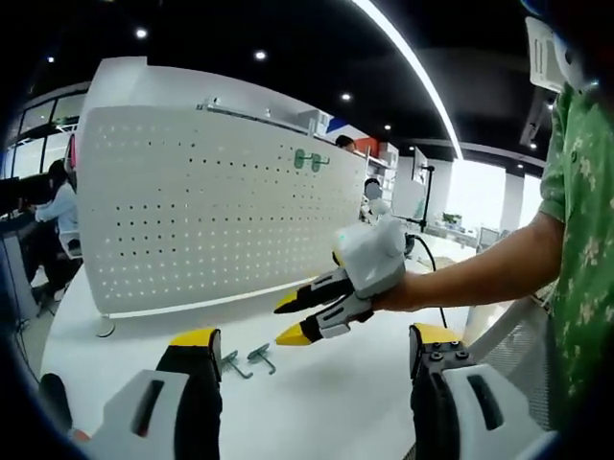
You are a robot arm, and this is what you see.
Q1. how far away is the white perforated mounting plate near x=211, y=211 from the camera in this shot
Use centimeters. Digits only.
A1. 33.2

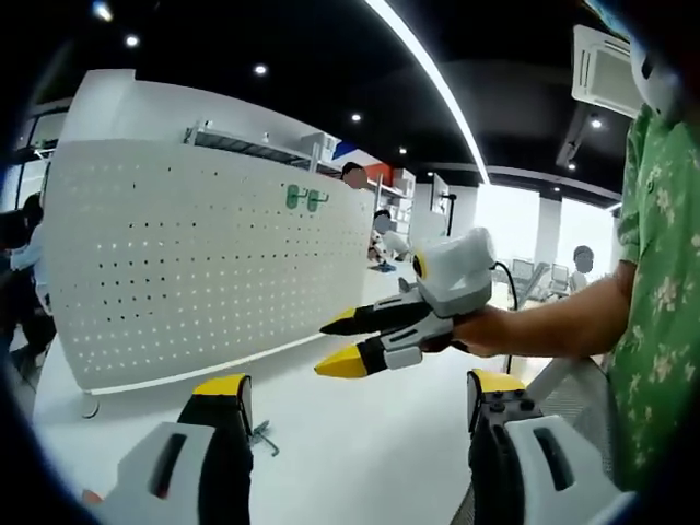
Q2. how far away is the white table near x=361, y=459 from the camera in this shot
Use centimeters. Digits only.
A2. 21.6

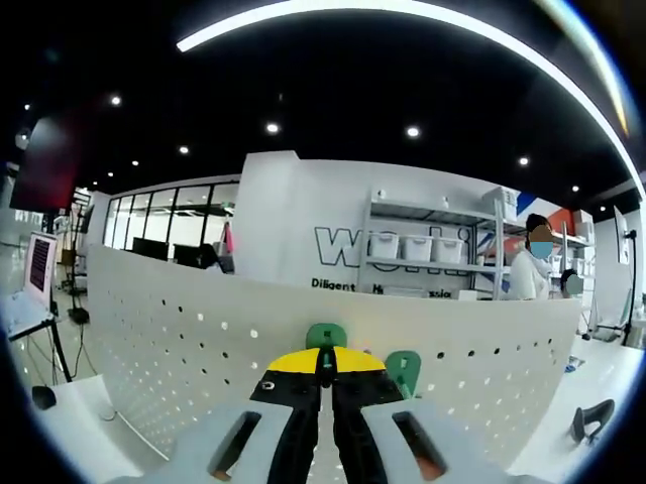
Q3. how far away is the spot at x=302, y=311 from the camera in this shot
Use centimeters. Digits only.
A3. 13.2

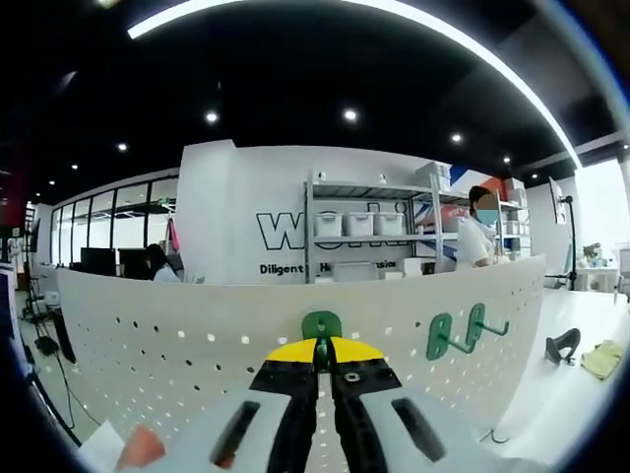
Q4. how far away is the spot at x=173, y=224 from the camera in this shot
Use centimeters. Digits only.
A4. 197.4

